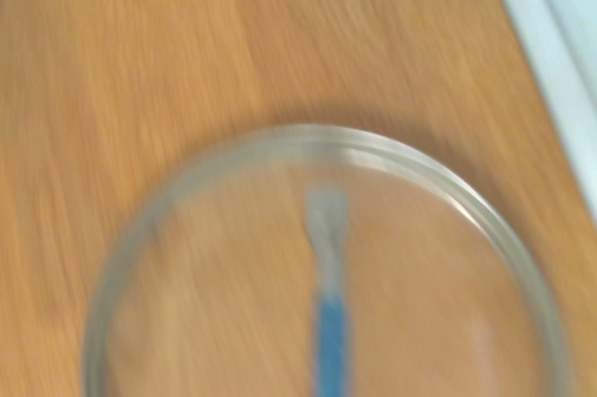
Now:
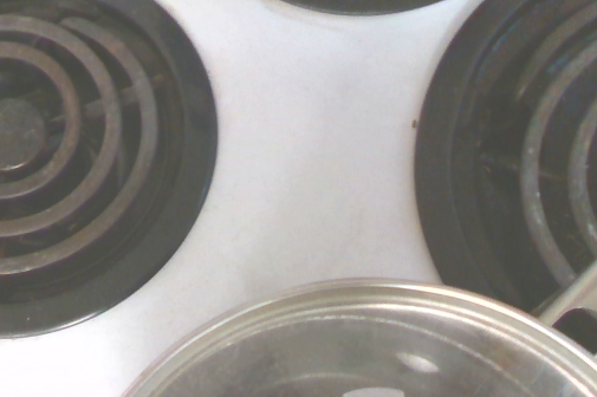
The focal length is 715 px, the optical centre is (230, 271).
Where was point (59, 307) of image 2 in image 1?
out of view
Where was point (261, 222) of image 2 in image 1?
out of view
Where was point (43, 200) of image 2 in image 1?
out of view
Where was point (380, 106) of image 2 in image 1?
out of view
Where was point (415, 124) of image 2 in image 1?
out of view
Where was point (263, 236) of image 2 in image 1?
out of view
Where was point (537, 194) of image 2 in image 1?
out of view
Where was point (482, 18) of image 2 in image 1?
out of view
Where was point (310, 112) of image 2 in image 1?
out of view
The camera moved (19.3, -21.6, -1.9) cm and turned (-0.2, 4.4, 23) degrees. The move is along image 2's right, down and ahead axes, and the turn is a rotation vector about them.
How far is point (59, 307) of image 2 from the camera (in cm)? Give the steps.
In image 1: out of view, so can't triangulate
Depth ≈ 31.5 cm
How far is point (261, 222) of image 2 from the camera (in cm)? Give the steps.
In image 1: out of view, so can't triangulate
Depth ≈ 32.2 cm
